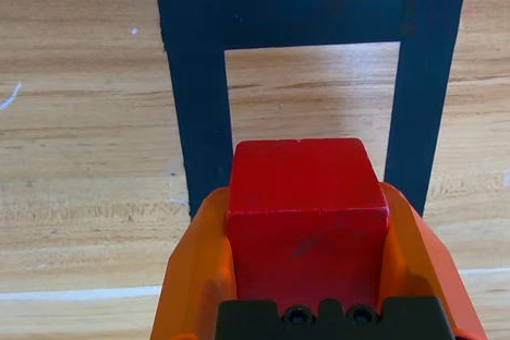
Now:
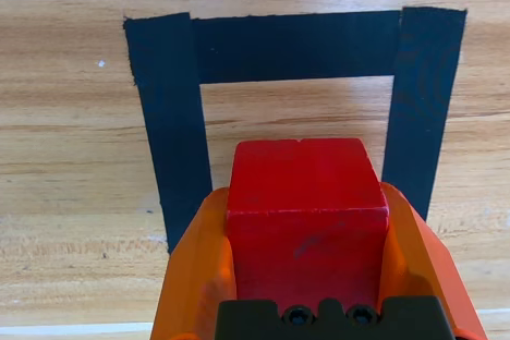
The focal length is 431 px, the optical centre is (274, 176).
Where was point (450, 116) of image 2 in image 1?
[451, 80]
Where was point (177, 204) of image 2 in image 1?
[199, 167]
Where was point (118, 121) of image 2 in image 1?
[147, 86]
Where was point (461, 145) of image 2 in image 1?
[461, 108]
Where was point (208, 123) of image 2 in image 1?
[231, 88]
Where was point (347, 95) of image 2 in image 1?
[357, 60]
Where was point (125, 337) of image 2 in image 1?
[146, 301]
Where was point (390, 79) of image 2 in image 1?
[397, 44]
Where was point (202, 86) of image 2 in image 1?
[226, 52]
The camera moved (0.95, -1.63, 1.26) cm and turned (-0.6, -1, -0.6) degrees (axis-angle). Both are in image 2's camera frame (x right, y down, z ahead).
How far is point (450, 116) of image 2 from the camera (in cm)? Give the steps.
Match in image 1: (451, 80)
Lens distortion: small
Without the rotation = (451, 80) rotated by (0.6, 1, 0.6) degrees = (461, 76)
Disparity in y = 76 − 116 = -40 px
Pixels from centre = 76 − 176 = -100 px
Depth = (focal length × move down − pixels from centre × move ahead) ÷ disparity = (431 × (-1.63) − (-100) × 1.26) ÷ (-40) = (-702.53 − (-126)) ÷ (-40) = -576.53 ÷ (-40) = 14.4 cm
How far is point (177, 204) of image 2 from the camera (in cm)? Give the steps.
Match in image 1: (199, 167)
Lens distortion: small
Without the rotation = (199, 167) rotated by (0.6, 1, 0.6) degrees = (207, 162)
Disparity in y = 162 − 204 = -42 px
Pixels from centre = 162 − 176 = -14 px
Depth = (focal length × move down − pixels from centre × move ahead) ÷ disparity = (431 × (-1.63) − (-14) × 1.26) ÷ (-42) = (-702.53 − (-17.64)) ÷ (-42) = -684.89 ÷ (-42) = 16.3 cm
